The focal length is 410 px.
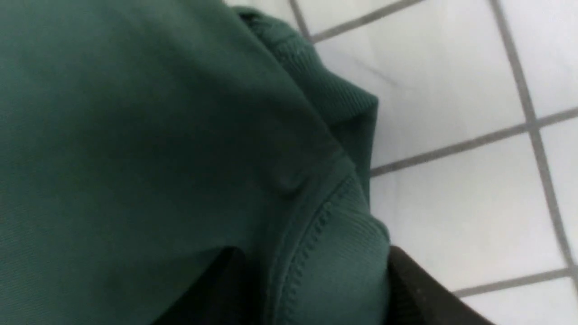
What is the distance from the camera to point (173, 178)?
0.124m

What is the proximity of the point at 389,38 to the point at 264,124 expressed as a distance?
0.138 ft

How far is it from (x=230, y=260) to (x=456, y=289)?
0.234 feet

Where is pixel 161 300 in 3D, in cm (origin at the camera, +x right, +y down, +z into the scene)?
(-4.3, 4.2, 13.1)

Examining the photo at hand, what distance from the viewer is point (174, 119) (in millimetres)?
120

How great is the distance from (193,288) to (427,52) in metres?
0.085

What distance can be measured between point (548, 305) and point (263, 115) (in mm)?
100

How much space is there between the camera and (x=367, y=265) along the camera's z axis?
0.099 metres

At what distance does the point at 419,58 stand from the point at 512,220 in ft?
0.175

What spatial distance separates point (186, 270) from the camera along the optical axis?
0.127 metres

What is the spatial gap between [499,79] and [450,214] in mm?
40

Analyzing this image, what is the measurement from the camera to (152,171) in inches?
4.86

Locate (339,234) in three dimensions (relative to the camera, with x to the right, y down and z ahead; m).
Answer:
(0.010, 0.015, 0.099)

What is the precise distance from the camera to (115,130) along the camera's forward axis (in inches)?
4.79

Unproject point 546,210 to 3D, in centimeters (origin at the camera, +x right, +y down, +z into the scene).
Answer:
(6.9, 1.1, 11.5)

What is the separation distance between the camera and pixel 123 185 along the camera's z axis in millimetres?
125

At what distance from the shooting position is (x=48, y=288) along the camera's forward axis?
13.1 cm

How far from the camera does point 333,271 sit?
9.7 centimetres
